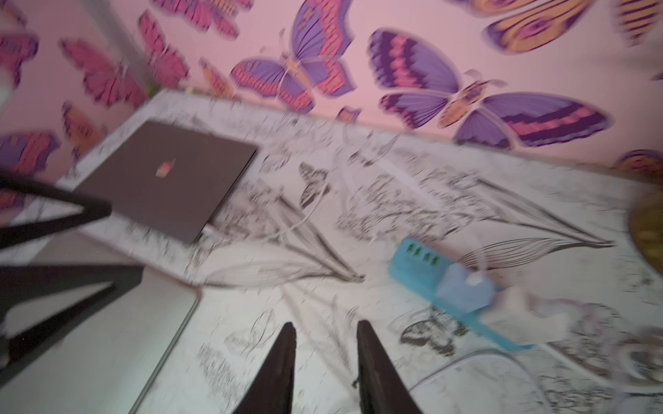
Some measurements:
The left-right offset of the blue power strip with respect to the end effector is 4.5 inches right.
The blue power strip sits 11.4 inches from the camera.
